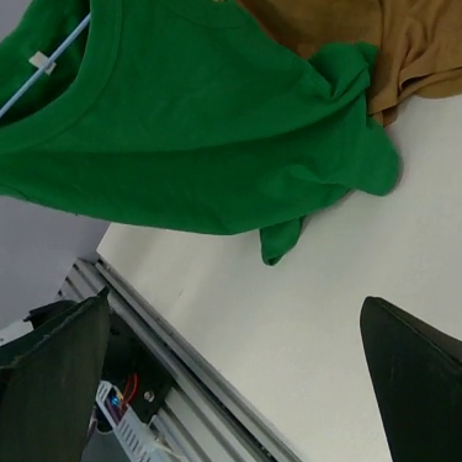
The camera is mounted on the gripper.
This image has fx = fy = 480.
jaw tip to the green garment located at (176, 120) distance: 29.7 cm
